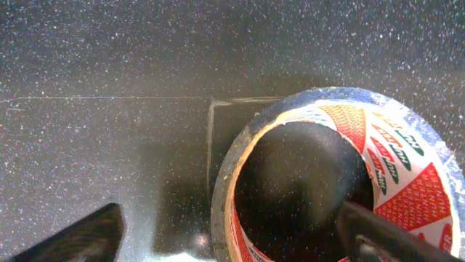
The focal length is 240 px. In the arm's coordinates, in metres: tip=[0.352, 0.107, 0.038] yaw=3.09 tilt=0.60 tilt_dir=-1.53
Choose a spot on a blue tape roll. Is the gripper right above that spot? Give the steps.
Blue tape roll: pixel (341, 175)
Where the gripper would land: (231, 206)
Gap right in the picture ≈ 0.057 m
Gap up in the picture ≈ 0.012 m
Picture right, in the arm's axes = (cos(yaw), sin(yaw)) = (cos(3.09), sin(3.09)) = (-0.999, 0.052)
Picture up, in the arm's axes = (-sin(yaw), cos(yaw)) = (-0.052, -0.999)
Move = gap right × picture right + gap up × picture up = 0.057 × (-0.999, 0.052) + 0.012 × (-0.052, -0.999) = (-0.058, -0.009) m
New position = tip + move = (0.352, 0.107) + (-0.058, -0.009) = (0.294, 0.098) m
Length of the move = √((-0.058)² + (-0.009)²) = 0.059 m
Lined up (within 0.02 m)? 0.059 ≥ 0.02, so no
